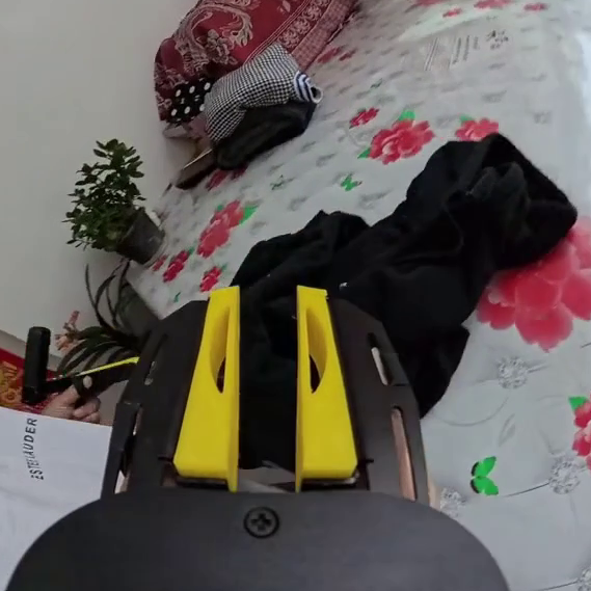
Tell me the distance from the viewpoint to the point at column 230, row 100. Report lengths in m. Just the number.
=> 0.934
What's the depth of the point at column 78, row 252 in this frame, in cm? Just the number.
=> 144.9
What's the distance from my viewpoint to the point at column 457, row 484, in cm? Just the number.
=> 27.5
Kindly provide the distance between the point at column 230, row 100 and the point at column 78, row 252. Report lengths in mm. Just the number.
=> 1289
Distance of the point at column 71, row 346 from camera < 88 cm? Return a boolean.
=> False
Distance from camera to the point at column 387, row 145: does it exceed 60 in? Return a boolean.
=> False
